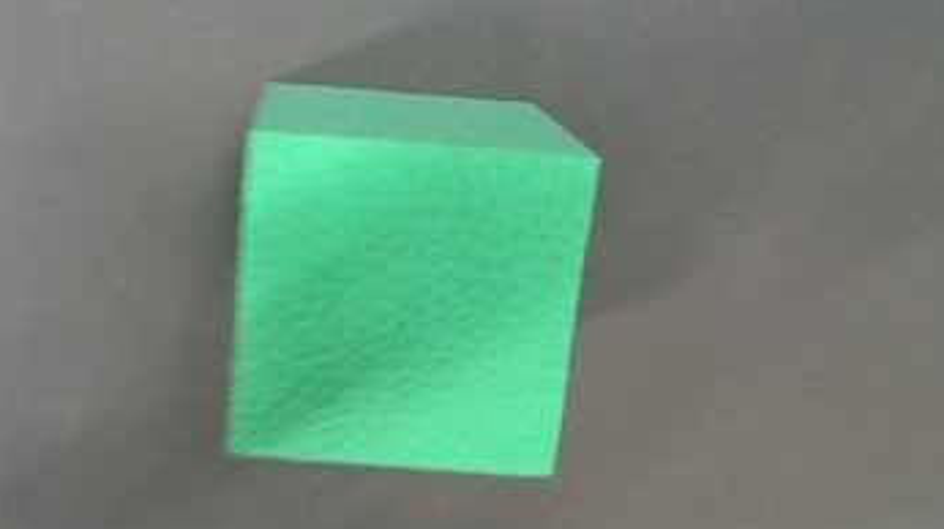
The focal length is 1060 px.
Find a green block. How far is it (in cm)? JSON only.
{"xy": [416, 224], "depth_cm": 16.4}
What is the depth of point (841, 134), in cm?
23.7
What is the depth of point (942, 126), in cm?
23.6
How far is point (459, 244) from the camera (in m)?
0.16
